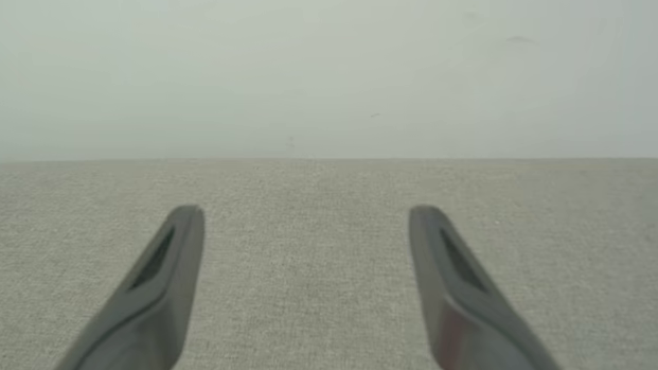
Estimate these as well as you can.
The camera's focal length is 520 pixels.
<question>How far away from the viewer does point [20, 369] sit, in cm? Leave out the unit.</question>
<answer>28.6</answer>
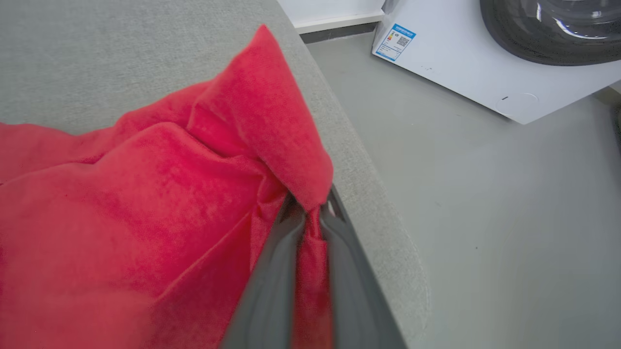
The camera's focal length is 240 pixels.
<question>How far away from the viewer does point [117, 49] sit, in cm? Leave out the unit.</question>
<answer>18.7</answer>
